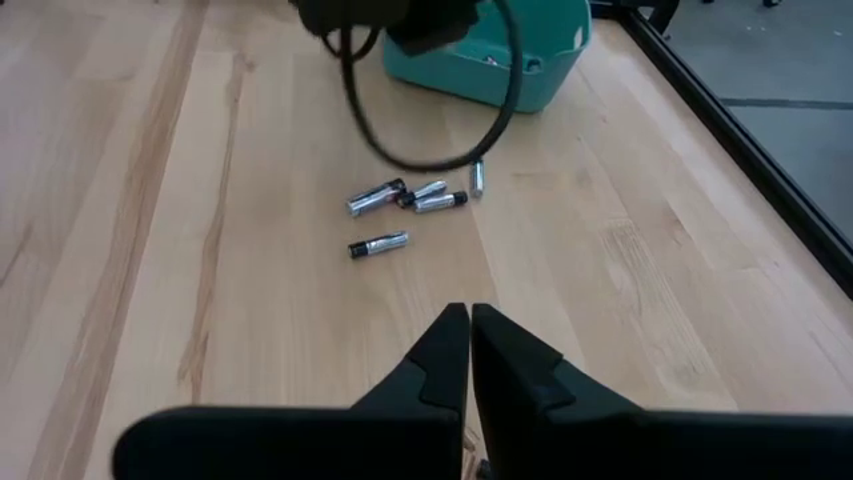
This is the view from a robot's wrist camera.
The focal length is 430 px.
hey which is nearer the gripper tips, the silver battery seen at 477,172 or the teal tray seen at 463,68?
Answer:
the silver battery
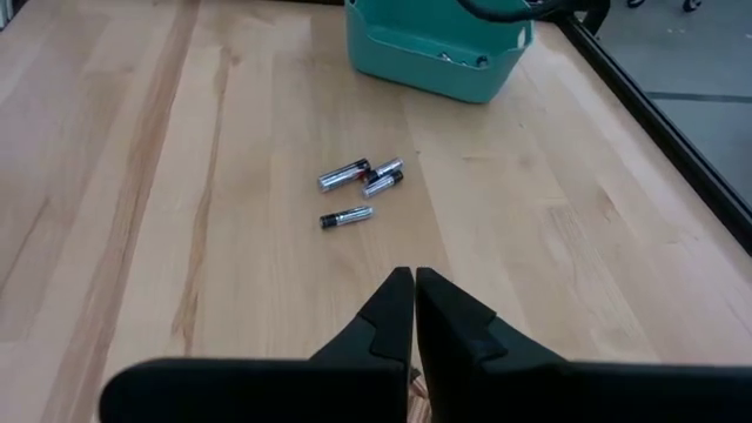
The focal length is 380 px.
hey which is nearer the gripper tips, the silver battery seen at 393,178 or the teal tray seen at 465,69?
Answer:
the silver battery
